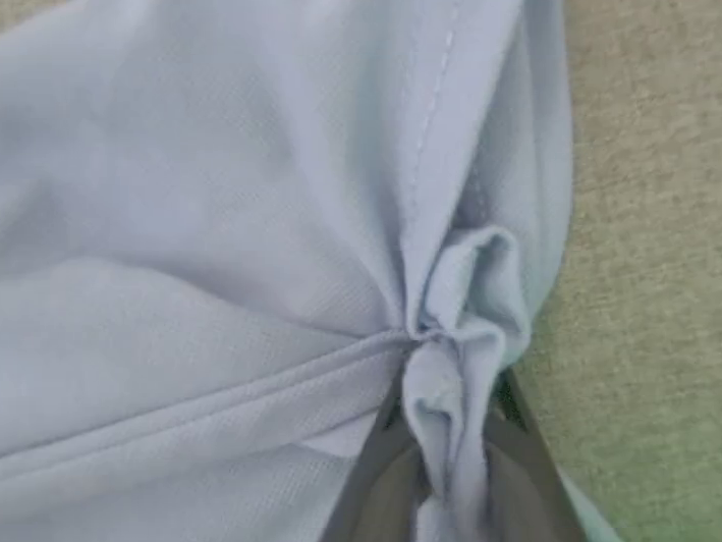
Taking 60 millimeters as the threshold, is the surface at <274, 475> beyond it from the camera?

yes

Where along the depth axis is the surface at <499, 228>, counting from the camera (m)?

0.08 meters or so.

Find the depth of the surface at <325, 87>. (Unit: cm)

The depth is 9 centimeters.

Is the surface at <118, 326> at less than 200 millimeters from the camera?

yes

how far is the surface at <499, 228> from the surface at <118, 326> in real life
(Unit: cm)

~8 centimeters

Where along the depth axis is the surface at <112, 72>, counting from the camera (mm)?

108 millimeters, roughly.

